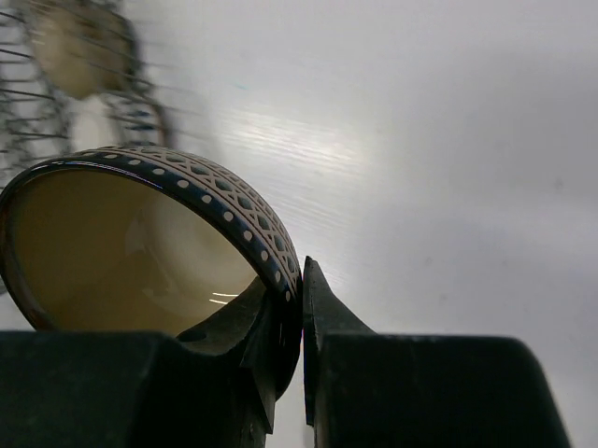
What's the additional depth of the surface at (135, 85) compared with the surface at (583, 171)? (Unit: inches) 6.3 in.
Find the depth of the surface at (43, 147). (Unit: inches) It's 20.4 in away.
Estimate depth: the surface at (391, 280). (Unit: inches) It's 13.8 in away.
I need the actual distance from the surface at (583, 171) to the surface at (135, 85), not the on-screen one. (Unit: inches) 18.7 in or so.
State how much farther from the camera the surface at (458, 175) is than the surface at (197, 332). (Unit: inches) I'd say 9.7 in.
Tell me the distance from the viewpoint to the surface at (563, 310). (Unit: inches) Maybe 11.8 in.
